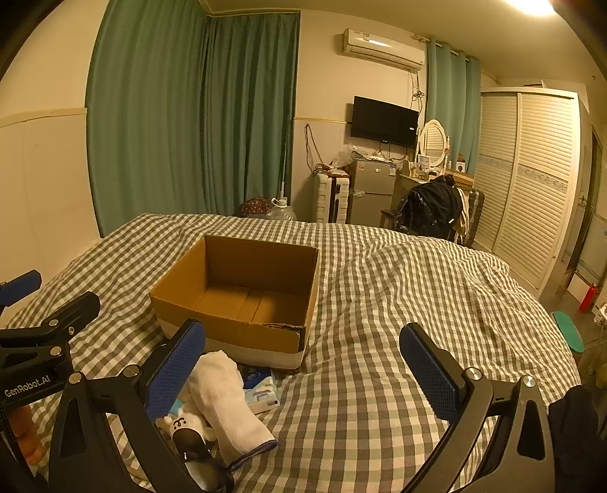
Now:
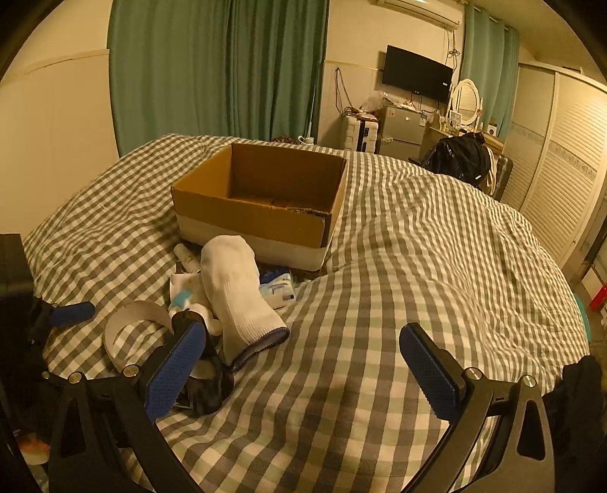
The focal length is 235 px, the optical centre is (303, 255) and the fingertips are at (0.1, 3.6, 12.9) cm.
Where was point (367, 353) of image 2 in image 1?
[345, 462]
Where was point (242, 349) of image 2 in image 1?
[237, 458]
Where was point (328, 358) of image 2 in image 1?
[312, 468]
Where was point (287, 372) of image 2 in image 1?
[279, 477]
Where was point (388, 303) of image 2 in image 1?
[363, 413]
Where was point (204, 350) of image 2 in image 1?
[203, 454]
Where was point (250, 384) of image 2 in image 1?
[249, 486]
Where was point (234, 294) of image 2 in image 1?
[223, 410]
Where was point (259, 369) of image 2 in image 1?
[254, 472]
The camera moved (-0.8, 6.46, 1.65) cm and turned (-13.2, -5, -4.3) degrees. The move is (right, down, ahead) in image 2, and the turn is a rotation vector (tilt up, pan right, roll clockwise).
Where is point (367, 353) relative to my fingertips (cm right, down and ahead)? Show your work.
Match in image 1: (345, 462)
Lens distortion: too large to triangulate
Depth ≈ 13.6 cm
Right of the camera ≈ 4.1 cm
Down from the camera ≈ 6.3 cm
Offset = (right, down, depth) - fingertips = (4.1, 6.3, 13.6) - (0.1, 3.6, 12.9) = (4.0, 2.7, 0.7) cm
Between the fingers? no
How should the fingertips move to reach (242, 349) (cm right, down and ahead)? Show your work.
Match in image 1: (237, 458)
Lens distortion: too large to triangulate
Depth ≈ 17.2 cm
Right of the camera ≈ -4.8 cm
Down from the camera ≈ 7.6 cm
Offset = (right, down, depth) - fingertips = (-4.8, 7.6, 17.2) - (0.1, 3.6, 12.9) = (-4.9, 4.0, 4.3) cm
Between the fingers? no
